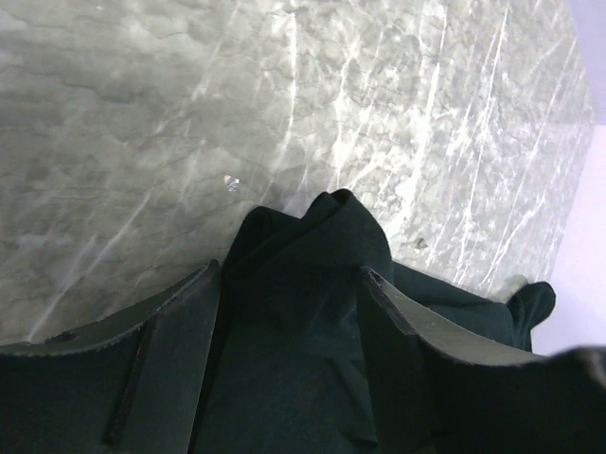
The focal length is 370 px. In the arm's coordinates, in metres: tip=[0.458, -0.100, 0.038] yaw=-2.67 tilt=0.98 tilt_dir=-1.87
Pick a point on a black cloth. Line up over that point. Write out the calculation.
Black cloth: pixel (289, 392)
Spot straight below the gripper: (277, 269)
Offset right in the image: about 0.021 m
Offset up in the image: about -0.078 m
Image right, in the arm's axes = (cos(yaw), sin(yaw)) = (cos(-2.67), sin(-2.67)) = (-0.891, -0.454)
Image up, in the arm's axes = (-sin(yaw), cos(yaw)) = (0.454, -0.891)
Move = offset right * image right + offset up * image up = 0.021 * (-0.891, -0.454) + (-0.078) * (0.454, -0.891) = (-0.054, 0.060) m
Target = tip + move = (0.458, -0.100) + (-0.054, 0.060) = (0.404, -0.040) m
Distance to move = sqrt((-0.054)^2 + 0.060^2) = 0.081 m
Lined up before the move (within 0.02 m)? 0.081 >= 0.02, so no
